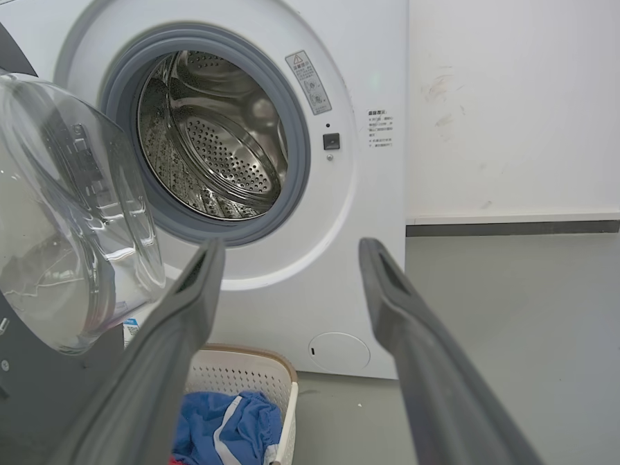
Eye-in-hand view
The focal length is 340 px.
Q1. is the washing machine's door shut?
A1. no, it's open

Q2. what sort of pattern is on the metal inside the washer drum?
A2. lots of small round holes

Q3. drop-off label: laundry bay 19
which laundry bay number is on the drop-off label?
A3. bay 19

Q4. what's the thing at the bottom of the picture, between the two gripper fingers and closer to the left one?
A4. it's a light-coloured laundry basket with clothes in it.

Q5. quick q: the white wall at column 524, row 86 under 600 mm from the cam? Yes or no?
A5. No

